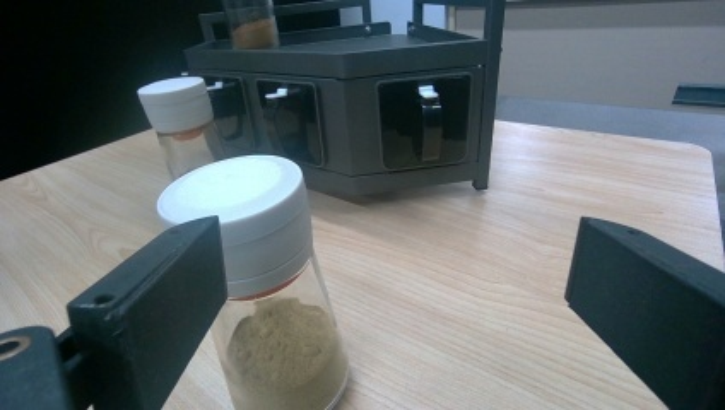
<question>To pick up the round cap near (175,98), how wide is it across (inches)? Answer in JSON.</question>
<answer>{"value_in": 2.2}</answer>
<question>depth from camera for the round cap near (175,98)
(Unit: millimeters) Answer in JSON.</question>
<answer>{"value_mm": 325}</answer>
